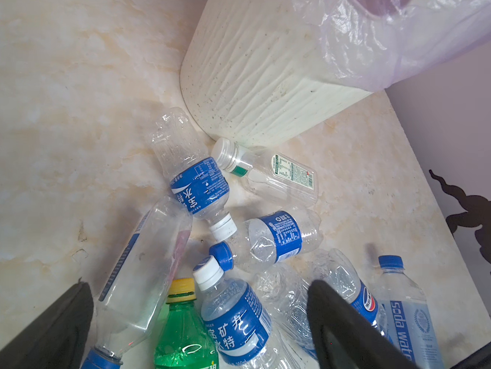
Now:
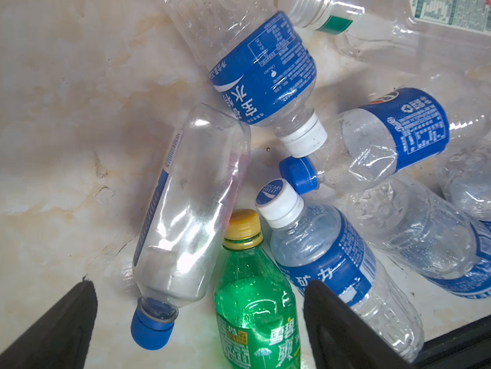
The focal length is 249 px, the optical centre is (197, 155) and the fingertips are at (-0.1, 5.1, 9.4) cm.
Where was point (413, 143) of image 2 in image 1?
[283, 238]
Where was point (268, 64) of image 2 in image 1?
[204, 179]
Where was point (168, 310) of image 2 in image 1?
[118, 354]
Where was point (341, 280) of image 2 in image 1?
[248, 327]
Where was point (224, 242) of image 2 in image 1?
[168, 296]
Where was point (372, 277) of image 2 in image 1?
[268, 329]
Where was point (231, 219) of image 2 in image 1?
[174, 279]
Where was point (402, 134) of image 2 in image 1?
[276, 232]
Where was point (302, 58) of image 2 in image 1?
[221, 179]
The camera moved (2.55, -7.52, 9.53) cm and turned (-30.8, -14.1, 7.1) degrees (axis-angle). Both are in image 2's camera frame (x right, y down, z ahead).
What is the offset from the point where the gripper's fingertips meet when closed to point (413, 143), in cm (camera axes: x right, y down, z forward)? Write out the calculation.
Same point in image 1: (283, 238)
Lens distortion: small, but non-square pixels can throw off triangulation
Depth ≈ 17.7 cm
Right of the camera = (x - centre x) · depth / focal length = (413 - 197) · 17.7 / 249 = 15.4 cm
Down from the camera = (y - centre y) · depth / focal length = (143 - 155) · 17.7 / 249 = -0.9 cm
Offset = (right, down, depth) - fingertips = (15.4, -0.9, 17.7) - (-0.1, 5.1, 9.4) = (15.5, -6.0, 8.3) cm
Between the fingers? no
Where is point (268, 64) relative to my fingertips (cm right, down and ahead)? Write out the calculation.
Same point in image 1: (204, 179)
Lens distortion: small, but non-square pixels can throw off triangulation
Depth ≈ 15.2 cm
Right of the camera ≈ 4.3 cm
Down from the camera ≈ -5.2 cm
Offset = (right, down, depth) - fingertips = (4.3, -5.2, 15.2) - (-0.1, 5.1, 9.4) = (4.4, -10.3, 5.8) cm
Between the fingers? no
